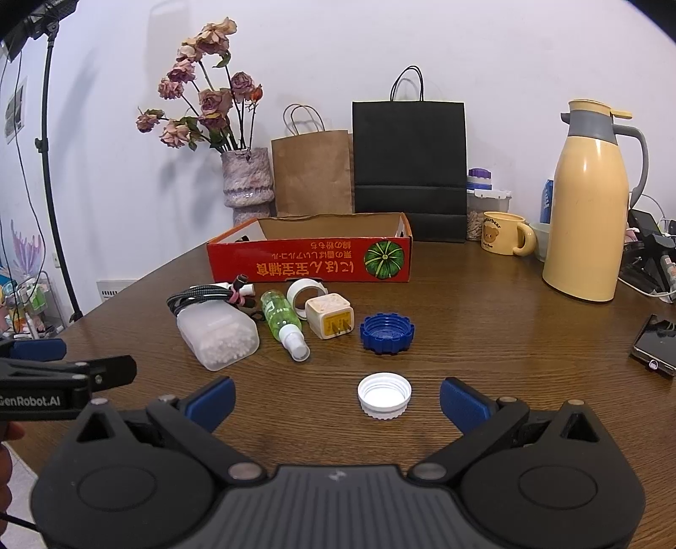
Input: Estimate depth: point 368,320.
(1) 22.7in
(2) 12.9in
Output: (2) 12.9in
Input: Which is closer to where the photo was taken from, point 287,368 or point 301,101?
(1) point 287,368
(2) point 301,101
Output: (1) point 287,368
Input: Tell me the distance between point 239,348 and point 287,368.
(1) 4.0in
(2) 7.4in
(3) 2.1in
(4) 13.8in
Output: (3) 2.1in
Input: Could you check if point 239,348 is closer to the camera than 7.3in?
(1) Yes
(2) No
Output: (2) No
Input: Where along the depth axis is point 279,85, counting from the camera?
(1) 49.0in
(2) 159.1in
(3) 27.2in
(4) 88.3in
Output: (3) 27.2in
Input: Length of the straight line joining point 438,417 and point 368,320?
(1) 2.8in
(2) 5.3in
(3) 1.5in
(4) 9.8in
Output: (2) 5.3in
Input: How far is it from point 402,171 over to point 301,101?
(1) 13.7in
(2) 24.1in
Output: (1) 13.7in
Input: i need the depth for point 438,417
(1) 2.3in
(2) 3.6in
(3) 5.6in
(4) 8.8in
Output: (4) 8.8in
